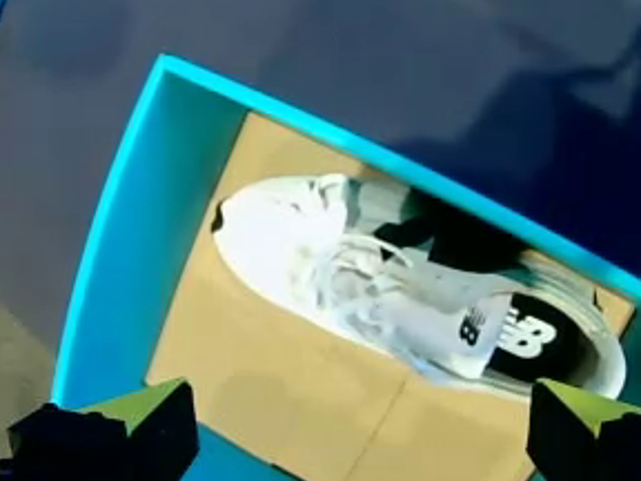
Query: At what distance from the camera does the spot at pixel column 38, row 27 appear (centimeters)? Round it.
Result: 44 cm
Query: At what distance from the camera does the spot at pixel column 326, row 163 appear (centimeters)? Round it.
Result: 37 cm
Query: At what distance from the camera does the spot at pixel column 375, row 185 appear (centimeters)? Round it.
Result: 33 cm
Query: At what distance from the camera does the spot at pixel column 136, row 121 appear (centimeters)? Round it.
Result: 25 cm
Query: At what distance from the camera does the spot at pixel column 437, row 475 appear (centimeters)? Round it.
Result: 37 cm
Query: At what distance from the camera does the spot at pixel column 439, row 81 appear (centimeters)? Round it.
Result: 34 cm
